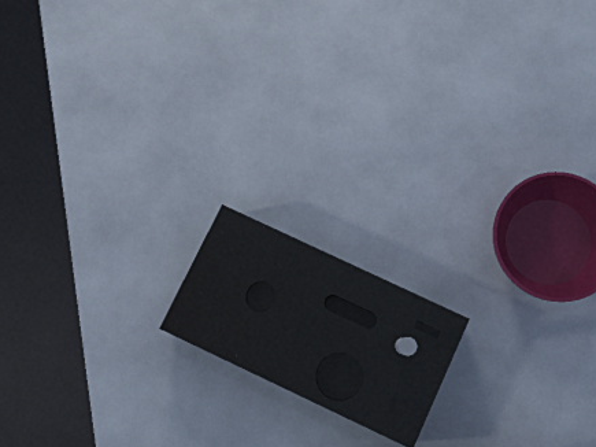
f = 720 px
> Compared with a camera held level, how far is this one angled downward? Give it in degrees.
79
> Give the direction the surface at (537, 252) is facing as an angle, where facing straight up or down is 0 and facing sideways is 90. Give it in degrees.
0
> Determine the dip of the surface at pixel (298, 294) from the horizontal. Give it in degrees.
0
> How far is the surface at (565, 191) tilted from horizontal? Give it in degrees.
62
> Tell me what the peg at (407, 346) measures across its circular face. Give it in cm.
1.1
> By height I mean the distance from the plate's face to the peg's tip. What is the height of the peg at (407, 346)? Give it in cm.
5.5
